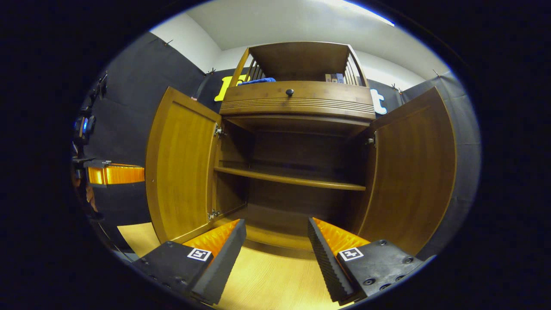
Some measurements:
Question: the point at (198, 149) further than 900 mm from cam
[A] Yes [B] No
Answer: B

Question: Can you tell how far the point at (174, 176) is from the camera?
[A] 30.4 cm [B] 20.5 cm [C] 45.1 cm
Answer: A

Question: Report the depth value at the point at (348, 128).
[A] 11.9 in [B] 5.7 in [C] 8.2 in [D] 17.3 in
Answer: D

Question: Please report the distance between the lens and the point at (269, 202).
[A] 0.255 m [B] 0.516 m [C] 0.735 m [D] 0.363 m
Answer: C

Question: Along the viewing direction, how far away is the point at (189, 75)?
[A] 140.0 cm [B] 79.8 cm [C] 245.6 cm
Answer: B

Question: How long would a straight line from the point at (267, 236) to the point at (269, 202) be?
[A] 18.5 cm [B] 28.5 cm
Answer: B

